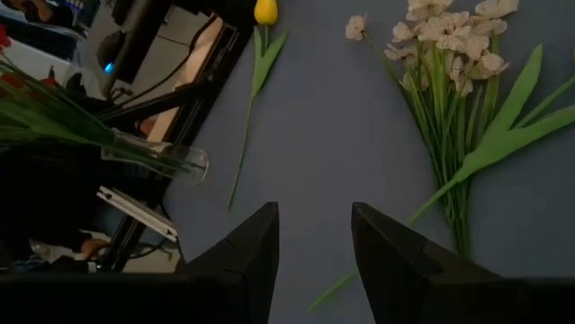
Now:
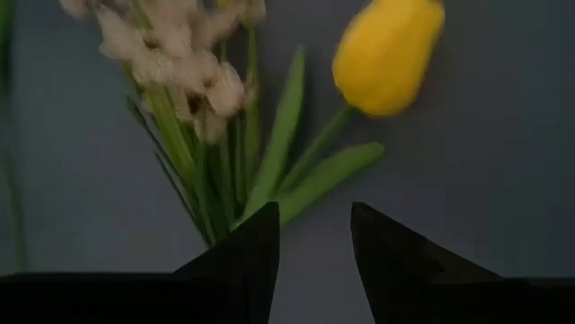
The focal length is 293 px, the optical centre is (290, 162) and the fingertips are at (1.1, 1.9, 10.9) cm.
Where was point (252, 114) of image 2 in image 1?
[493, 85]
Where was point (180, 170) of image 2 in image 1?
[436, 112]
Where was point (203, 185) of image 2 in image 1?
[448, 128]
